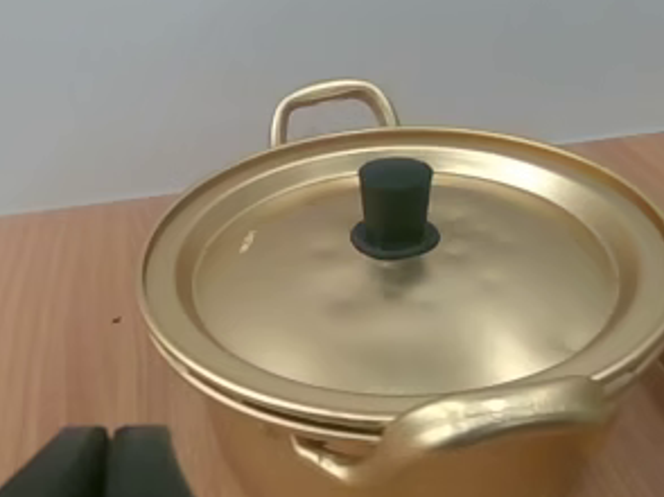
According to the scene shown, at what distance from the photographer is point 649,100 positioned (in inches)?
20.13

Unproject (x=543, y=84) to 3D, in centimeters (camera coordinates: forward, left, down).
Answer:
(49.6, -11.2, -8.8)

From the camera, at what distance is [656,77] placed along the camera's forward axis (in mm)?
505

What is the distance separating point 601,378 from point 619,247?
0.070 metres

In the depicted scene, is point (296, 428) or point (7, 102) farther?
point (7, 102)

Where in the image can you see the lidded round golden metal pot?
(430,468)

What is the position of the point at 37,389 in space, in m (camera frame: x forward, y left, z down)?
(0.350, 0.122, 0.058)

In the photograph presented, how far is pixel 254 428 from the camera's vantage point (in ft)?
0.817

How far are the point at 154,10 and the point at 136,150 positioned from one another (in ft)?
0.256

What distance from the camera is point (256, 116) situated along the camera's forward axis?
0.476 meters

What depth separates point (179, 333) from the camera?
258 mm

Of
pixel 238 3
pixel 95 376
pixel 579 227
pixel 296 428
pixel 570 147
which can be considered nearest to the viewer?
pixel 296 428

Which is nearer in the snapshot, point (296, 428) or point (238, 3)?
point (296, 428)

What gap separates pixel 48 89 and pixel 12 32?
0.112 ft

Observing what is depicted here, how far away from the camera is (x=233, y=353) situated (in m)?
0.252

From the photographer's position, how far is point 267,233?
0.303 metres

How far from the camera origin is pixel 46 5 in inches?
16.70

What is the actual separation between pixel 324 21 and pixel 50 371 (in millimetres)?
224
